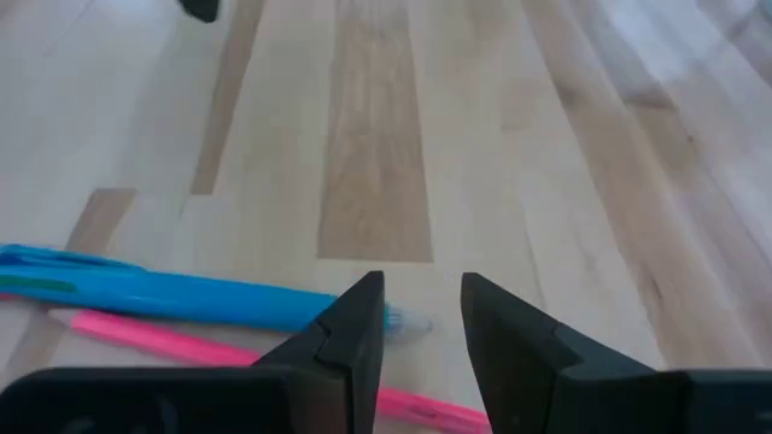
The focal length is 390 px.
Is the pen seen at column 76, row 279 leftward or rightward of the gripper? Left.
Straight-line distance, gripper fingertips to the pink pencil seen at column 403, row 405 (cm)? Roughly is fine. 4 cm.
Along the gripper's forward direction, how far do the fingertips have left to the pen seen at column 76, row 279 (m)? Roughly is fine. 0.01 m.
